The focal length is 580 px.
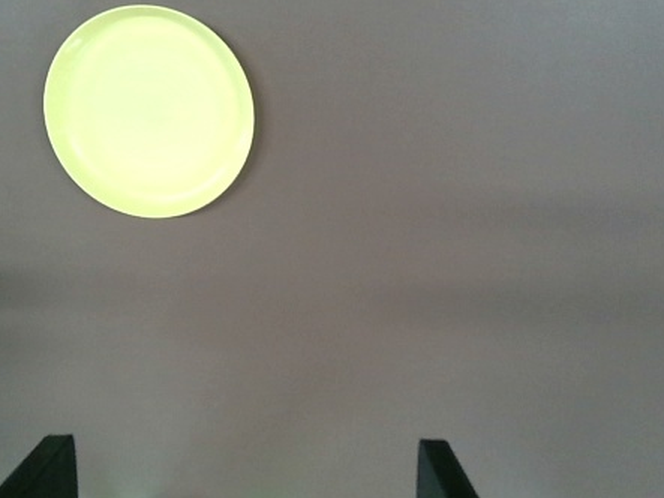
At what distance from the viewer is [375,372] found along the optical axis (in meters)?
0.622

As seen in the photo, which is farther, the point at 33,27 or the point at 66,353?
the point at 66,353

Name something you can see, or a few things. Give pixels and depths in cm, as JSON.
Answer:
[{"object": "yellow plate", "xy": [150, 108], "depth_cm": 51.3}]

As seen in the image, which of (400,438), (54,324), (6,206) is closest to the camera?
(6,206)

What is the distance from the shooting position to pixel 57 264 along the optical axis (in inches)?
22.01

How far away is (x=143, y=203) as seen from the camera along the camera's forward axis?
536mm

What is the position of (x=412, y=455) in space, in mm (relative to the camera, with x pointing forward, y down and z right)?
(662, 232, 90)

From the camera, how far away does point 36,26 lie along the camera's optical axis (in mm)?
486

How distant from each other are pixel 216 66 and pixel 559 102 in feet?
1.024

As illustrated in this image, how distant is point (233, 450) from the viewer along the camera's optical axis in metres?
0.645

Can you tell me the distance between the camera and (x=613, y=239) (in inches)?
23.19

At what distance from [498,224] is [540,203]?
4.4 centimetres

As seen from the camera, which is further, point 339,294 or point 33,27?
point 339,294

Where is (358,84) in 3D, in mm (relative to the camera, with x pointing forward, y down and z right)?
(522, -148, 23)

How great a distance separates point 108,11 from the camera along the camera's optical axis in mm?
474

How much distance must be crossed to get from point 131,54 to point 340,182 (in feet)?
0.723

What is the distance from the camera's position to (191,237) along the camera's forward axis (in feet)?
1.836

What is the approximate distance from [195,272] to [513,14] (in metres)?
0.376
